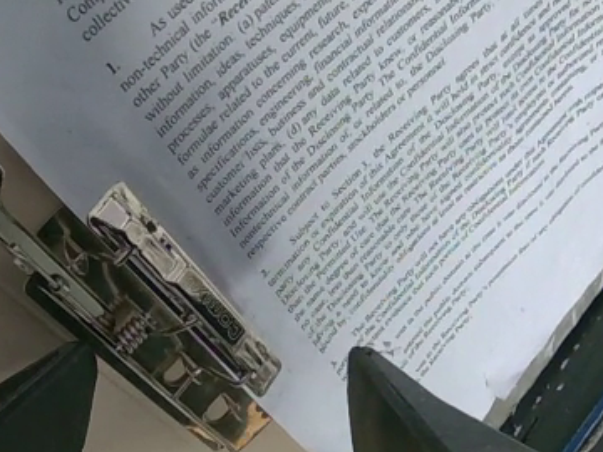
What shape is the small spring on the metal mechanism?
It is a coil, wound in a spiral.

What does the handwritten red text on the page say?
The text on the page is printed in dark ink, not handwritten in red.

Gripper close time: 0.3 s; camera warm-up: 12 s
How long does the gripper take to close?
0.3 s

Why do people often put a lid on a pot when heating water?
A lid keeps the heat in, so the water boils sooner.

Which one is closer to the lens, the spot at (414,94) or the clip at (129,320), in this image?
the clip

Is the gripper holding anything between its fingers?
No, the gripper's fingers are apart and don't appear to be holding anything.

